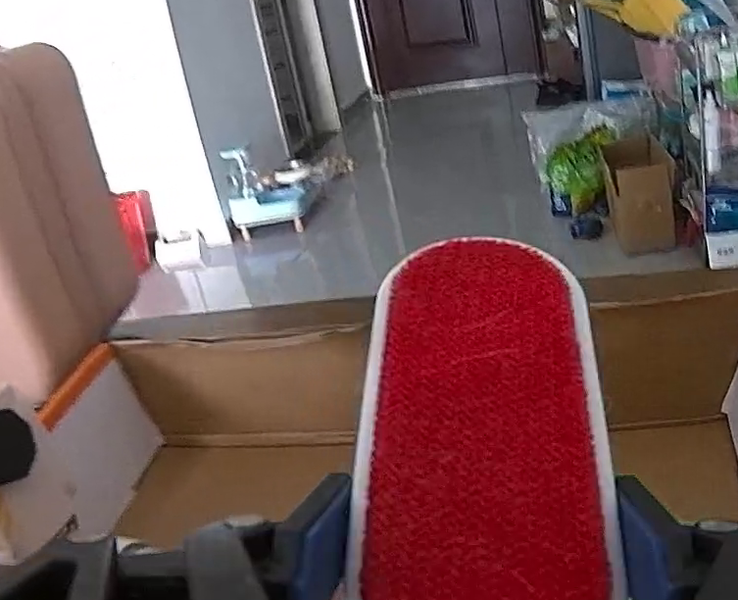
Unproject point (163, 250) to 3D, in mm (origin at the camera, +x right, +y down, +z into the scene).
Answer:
(-868, -207, 2977)

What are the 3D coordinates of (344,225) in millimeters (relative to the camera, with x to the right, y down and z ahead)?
(-99, -291, 2877)

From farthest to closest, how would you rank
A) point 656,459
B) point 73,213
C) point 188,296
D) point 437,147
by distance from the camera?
point 437,147 > point 188,296 > point 73,213 > point 656,459

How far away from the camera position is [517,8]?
423.2 cm

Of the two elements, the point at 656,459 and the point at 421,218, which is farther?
the point at 421,218

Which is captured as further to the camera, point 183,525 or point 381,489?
point 183,525

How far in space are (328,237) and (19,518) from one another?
103.95 inches

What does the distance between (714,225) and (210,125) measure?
6.509ft

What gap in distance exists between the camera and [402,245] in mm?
2609

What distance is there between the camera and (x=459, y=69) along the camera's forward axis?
4.519 meters

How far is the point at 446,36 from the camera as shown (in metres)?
4.436

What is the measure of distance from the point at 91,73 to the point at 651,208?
2.142 m

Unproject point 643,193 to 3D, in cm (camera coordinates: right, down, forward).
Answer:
(78.5, -31.3, 198.6)

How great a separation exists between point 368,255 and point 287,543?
2.484 metres

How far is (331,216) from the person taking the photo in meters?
3.025

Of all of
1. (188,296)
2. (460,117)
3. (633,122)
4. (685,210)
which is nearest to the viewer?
(685,210)

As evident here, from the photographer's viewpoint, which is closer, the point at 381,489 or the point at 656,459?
the point at 381,489

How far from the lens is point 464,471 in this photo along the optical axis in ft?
0.420

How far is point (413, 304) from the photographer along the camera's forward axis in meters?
0.162

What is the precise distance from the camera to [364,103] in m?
4.630

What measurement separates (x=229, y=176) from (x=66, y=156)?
2.563 metres

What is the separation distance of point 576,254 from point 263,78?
1.845 meters

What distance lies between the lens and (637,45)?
2.454m
